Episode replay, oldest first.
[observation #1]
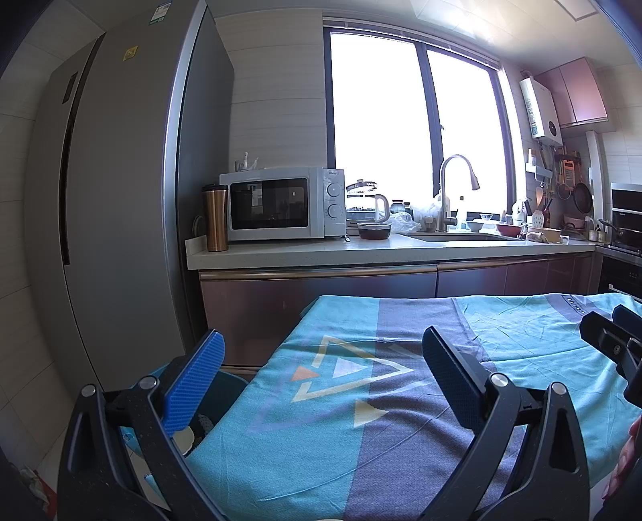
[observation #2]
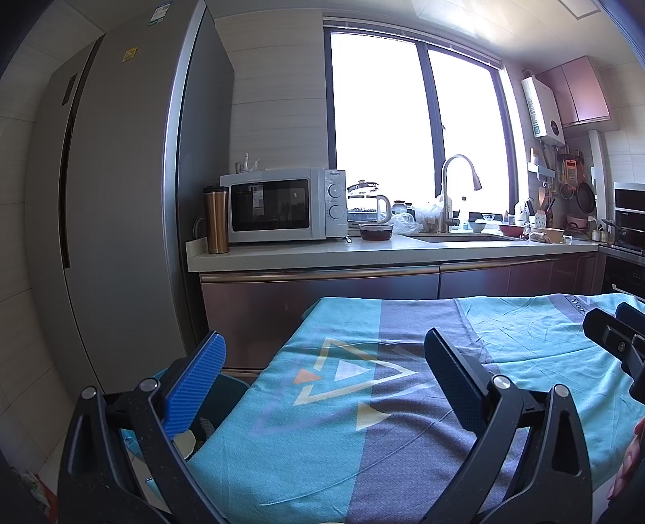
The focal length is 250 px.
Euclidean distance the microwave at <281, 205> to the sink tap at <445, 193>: 87.5 centimetres
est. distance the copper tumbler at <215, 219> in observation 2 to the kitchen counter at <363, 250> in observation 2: 44.1 centimetres
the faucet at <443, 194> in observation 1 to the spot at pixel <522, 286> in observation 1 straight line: 64.3 centimetres
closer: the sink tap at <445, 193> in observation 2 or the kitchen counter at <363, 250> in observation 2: The kitchen counter
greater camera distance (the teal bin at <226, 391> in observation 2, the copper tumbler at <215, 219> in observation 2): The copper tumbler
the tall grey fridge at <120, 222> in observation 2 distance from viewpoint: 50.6 centimetres
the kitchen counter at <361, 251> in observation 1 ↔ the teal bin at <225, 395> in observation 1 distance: 50.2 centimetres
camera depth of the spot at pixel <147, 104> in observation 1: 45.5 centimetres
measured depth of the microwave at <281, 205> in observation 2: 82.8 centimetres
